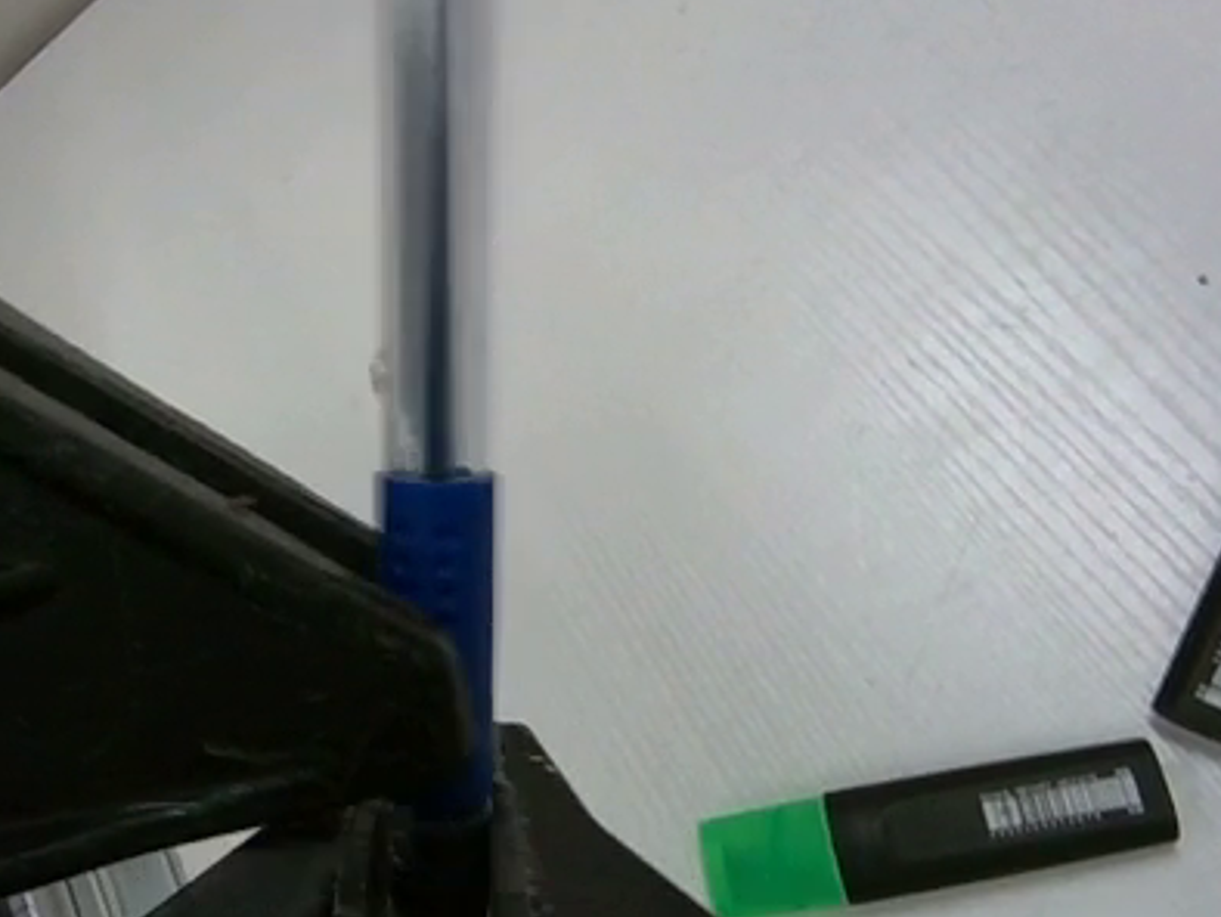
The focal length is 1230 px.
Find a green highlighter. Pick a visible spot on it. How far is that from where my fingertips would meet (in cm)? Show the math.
Where the fingertips would meet: at (433, 748), depth: about 14.9 cm
Green highlighter: at (1039, 813), depth: about 27.4 cm
Forward = object depth - fingertip depth = 27.4 - 14.9 = 12.5 cm
Right of the fingertips: about 13.7 cm
Down from the fingertips: about 3.2 cm
Straight-line distance = sqrt(forward^2 + right^2 + down^2) = sqrt(12.5^2 + 13.7^2 + 3.2^2) = 18.8 cm
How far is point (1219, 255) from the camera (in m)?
0.304
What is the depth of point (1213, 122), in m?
0.315
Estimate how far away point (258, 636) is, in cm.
9.7
